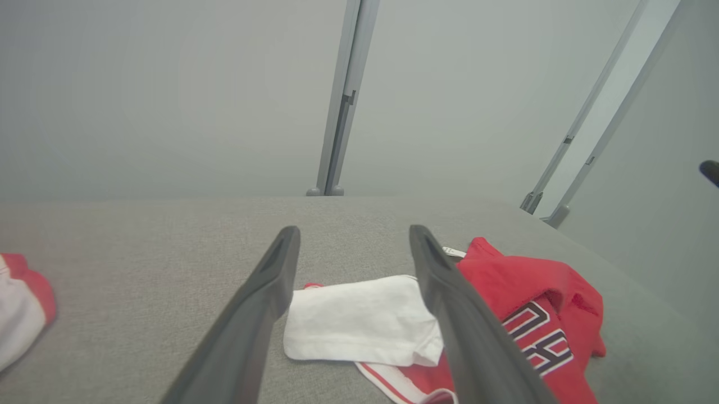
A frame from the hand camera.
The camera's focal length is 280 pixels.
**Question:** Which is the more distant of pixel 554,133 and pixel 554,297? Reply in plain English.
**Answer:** Probably pixel 554,133.

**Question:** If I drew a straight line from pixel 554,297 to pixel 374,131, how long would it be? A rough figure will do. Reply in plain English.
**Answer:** Around 600 mm, point to point.

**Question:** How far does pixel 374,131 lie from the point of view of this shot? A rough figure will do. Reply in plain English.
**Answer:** Pixel 374,131 sits about 749 mm away.

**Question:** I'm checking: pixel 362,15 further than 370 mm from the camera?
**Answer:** yes

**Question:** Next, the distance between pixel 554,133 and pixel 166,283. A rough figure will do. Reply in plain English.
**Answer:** 1294 mm

